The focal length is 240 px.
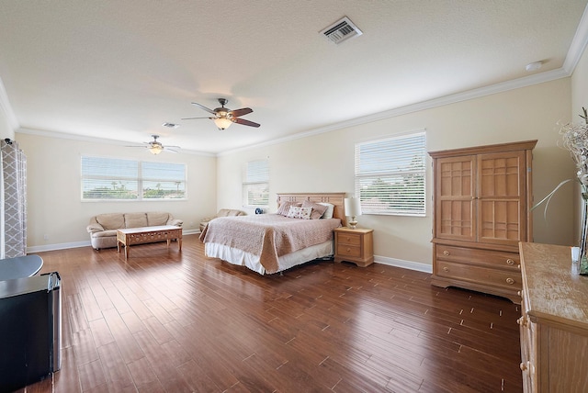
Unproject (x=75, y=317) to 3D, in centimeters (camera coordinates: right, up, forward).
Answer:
(-225, -124, 247)

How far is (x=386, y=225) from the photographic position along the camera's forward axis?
4262mm

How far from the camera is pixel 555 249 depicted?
1844 mm

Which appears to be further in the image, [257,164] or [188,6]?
[257,164]

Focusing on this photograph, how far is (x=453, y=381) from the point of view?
1.60 m

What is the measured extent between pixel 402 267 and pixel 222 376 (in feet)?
10.9

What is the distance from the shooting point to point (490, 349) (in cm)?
192

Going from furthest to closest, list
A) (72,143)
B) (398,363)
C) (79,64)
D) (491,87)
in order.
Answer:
1. (72,143)
2. (491,87)
3. (79,64)
4. (398,363)

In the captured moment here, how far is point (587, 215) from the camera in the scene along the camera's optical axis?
4.62 feet

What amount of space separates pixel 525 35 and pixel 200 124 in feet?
15.7

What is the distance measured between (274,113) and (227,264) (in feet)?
9.32

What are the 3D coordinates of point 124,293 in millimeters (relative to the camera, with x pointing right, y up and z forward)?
(-2167, -1239, 3062)

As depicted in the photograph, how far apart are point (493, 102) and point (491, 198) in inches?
56.2

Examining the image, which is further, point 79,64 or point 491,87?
point 491,87

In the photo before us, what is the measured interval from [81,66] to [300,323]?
3.64 m

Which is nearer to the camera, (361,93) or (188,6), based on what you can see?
(188,6)

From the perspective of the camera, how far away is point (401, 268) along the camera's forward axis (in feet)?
13.1

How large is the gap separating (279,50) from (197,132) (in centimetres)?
369

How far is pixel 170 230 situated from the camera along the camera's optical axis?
5312 millimetres

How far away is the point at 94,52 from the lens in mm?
2426

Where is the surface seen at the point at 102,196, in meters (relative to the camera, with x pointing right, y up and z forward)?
(-5.00, -0.01, 6.25)

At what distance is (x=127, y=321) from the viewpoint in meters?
2.37

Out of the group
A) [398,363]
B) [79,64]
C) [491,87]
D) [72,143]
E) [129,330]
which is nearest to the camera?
[398,363]
